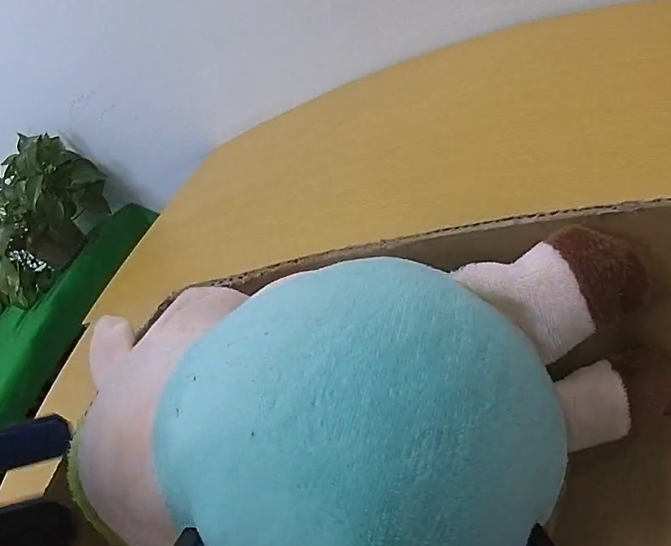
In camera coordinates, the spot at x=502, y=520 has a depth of 3.1 inches.
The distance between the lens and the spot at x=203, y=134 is 33.2 inches.
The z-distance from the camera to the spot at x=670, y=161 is 8.3 inches.
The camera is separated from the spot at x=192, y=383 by 4.2 inches.
